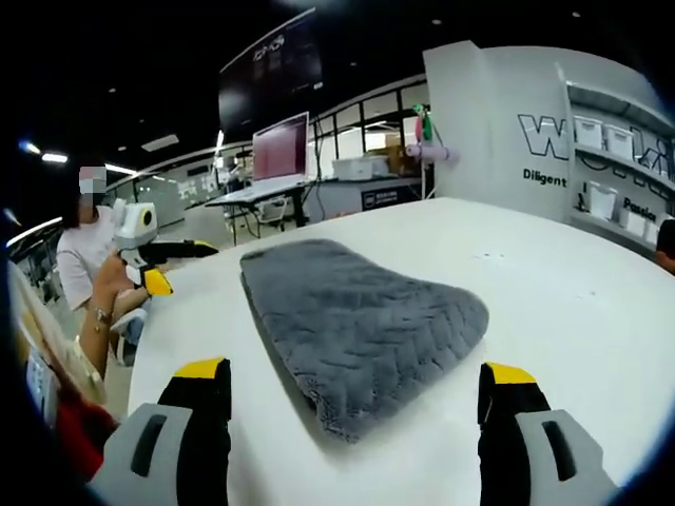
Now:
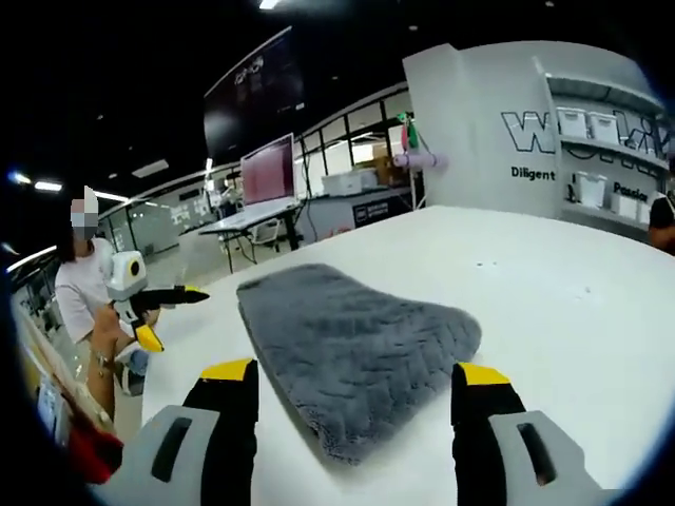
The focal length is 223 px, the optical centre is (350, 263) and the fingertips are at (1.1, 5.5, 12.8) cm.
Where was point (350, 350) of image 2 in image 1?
[355, 321]
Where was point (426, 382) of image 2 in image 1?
[433, 358]
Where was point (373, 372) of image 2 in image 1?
[379, 345]
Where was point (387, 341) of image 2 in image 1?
[394, 315]
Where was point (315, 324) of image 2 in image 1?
[319, 294]
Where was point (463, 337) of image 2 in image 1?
[472, 318]
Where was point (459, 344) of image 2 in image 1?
[468, 324]
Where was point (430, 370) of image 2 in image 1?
[438, 347]
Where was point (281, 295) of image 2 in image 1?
[285, 266]
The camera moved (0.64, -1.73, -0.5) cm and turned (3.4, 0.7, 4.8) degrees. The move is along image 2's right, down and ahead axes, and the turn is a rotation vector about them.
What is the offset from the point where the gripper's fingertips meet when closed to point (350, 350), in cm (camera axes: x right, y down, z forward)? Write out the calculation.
Same point in image 1: (355, 321)
Lens distortion: too large to triangulate
Estimated depth: about 18.4 cm
Right of the camera: about 0.0 cm
Down from the camera: about 7.6 cm
Offset = (right, down, depth) - fingertips = (0.0, 7.6, 18.4) - (1.1, 5.5, 12.8) = (-1.1, 2.1, 5.6) cm
Between the fingers? no
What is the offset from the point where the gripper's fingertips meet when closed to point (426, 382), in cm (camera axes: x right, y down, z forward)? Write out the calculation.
Same point in image 1: (433, 358)
Lens distortion: too large to triangulate
Estimated depth: about 13.9 cm
Right of the camera: about 5.5 cm
Down from the camera: about 8.7 cm
Offset = (right, down, depth) - fingertips = (5.5, 8.7, 13.9) - (1.1, 5.5, 12.8) = (4.4, 3.2, 1.1) cm
Between the fingers? no
